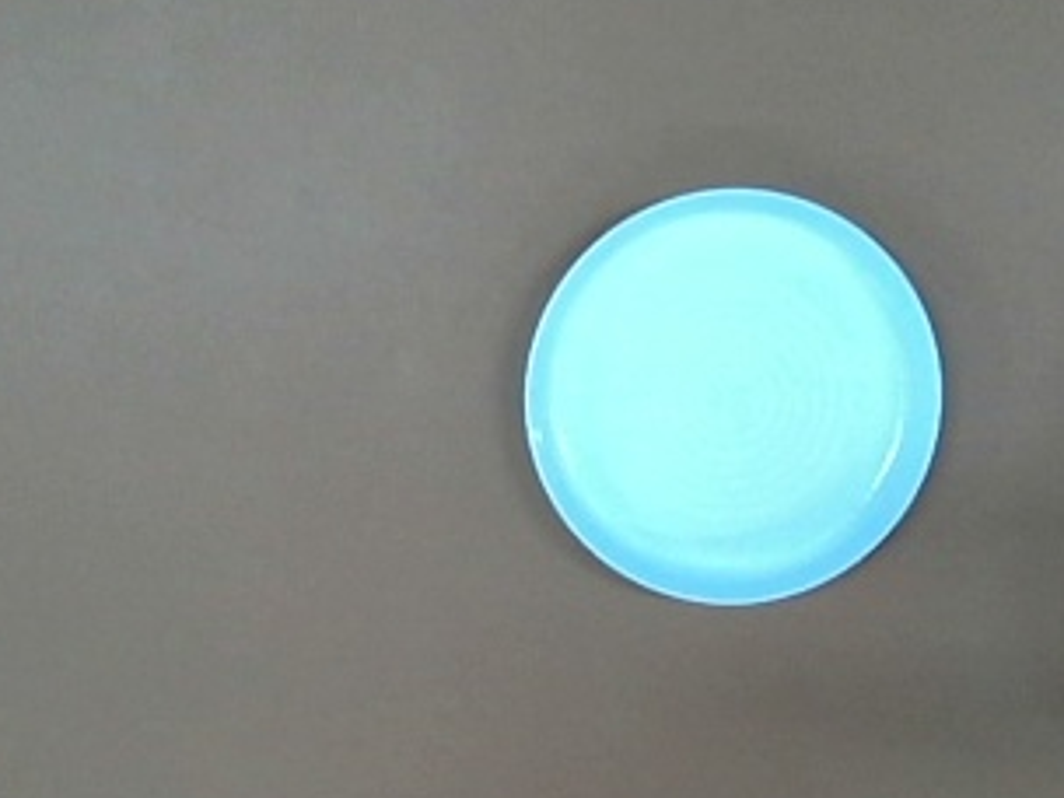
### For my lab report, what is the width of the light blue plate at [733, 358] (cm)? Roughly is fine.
Approx. 19 cm

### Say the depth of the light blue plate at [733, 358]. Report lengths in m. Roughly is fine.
Approx. 0.62 m

